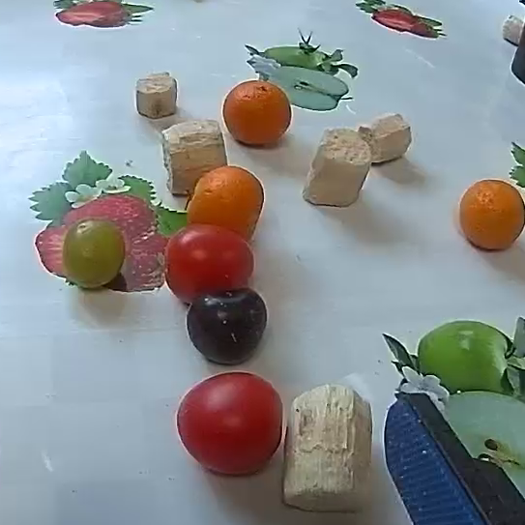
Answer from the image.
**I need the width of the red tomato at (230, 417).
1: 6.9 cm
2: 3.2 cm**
2

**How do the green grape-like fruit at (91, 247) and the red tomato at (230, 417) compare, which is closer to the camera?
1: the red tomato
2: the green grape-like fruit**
1

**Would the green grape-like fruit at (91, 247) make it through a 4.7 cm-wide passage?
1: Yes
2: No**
1

